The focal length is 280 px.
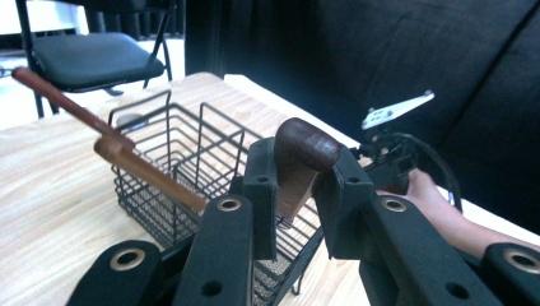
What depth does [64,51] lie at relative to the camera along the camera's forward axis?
933 mm

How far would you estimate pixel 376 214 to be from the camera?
0.069 m

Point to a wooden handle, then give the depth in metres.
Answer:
(303, 158), 0.084 metres

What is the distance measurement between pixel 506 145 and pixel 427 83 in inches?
14.49

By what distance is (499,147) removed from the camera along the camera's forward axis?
104.4 centimetres

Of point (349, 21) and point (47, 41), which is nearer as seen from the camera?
point (47, 41)

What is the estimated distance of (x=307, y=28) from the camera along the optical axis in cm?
132.3

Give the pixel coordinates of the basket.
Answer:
(190,158)

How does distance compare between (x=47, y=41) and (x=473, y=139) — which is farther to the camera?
(x=473, y=139)

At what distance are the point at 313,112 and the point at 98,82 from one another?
99.3 cm

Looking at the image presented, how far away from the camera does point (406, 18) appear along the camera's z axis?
106.8cm

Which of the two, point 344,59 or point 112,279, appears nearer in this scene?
point 112,279

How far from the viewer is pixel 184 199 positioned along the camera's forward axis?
0.186 meters

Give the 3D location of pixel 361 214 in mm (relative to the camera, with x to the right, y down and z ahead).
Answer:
(26, 17, 78)

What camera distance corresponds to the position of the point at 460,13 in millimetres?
970

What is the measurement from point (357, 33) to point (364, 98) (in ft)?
0.939

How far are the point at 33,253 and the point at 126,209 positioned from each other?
89 millimetres

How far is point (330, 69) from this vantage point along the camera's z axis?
1329 millimetres

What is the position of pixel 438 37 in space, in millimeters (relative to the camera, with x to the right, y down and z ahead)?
(633, -434, 1030)
